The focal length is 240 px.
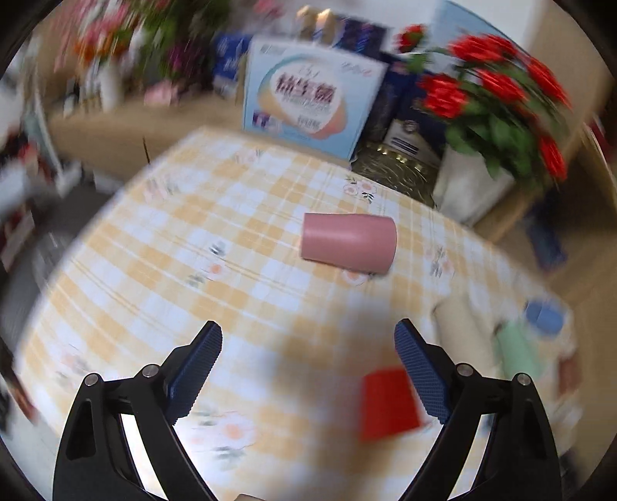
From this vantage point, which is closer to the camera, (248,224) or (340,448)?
(340,448)

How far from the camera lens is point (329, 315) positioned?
0.259 m

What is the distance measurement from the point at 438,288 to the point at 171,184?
44.1 cm

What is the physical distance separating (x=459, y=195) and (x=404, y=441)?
439mm

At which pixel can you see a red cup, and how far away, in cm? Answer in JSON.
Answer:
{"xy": [388, 403], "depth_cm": 16.9}

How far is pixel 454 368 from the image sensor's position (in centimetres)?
6.8

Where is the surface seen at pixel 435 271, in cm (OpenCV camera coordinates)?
(20.2, 2.3, 33.3)

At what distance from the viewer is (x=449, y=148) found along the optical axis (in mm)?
384

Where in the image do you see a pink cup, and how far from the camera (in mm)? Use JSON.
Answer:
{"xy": [349, 245], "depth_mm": 254}

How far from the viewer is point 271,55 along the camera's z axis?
0.342 m

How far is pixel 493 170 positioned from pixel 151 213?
519 millimetres

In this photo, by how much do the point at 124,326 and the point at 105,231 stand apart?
0.498 ft

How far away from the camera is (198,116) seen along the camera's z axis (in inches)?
20.28

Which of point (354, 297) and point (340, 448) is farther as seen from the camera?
point (354, 297)

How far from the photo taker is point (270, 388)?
7.92 inches

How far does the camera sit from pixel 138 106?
1.744 ft

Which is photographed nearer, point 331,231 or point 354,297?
point 331,231

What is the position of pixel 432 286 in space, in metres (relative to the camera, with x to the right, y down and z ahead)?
(0.186, 0.045, 0.315)

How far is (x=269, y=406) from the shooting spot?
0.191 metres
